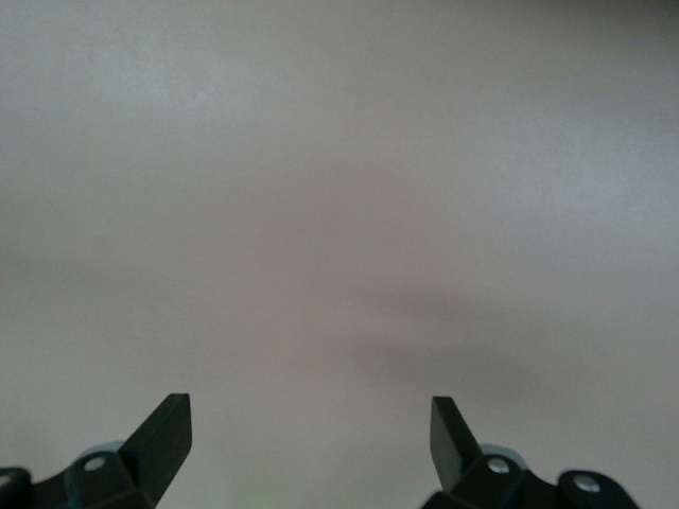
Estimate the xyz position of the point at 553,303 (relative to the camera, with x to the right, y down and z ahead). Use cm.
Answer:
(29.4, 6.7, 57.0)

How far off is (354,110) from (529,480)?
18.44 inches

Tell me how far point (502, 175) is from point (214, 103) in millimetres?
373

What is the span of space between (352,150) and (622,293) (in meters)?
0.426

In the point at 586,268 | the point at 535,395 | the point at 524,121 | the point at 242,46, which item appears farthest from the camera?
the point at 535,395

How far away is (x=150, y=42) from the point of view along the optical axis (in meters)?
0.480

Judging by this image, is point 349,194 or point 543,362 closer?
point 349,194

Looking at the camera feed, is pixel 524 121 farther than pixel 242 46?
Yes

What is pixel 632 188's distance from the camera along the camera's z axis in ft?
1.775

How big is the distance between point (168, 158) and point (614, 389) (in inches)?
27.69

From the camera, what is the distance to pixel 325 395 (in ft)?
1.916

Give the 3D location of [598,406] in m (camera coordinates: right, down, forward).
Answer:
(0.383, 0.225, 0.606)

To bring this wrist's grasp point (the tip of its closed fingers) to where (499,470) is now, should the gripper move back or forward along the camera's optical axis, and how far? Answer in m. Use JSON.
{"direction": "back", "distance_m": 0.062}

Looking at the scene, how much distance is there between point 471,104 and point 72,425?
69.7 centimetres

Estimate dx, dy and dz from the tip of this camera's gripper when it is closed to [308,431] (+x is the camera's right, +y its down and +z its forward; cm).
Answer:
(-3.9, 19.5, 43.1)

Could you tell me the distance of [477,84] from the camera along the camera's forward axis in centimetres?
50.5

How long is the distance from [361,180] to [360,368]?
260 mm

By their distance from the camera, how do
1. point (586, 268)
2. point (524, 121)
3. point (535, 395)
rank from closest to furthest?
point (524, 121) < point (586, 268) < point (535, 395)

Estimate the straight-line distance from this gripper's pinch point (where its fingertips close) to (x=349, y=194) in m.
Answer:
0.389

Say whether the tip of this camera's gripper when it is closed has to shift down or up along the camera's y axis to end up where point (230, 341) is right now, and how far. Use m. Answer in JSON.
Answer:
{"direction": "down", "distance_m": 0.058}

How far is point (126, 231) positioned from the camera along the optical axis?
1.721ft

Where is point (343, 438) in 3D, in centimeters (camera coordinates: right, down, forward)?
(0.1, 26.8, 60.0)

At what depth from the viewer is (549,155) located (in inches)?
20.75

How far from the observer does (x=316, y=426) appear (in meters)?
0.594

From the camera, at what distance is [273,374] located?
1.884 feet

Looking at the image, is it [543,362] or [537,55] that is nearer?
[537,55]

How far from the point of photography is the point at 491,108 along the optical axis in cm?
51.2
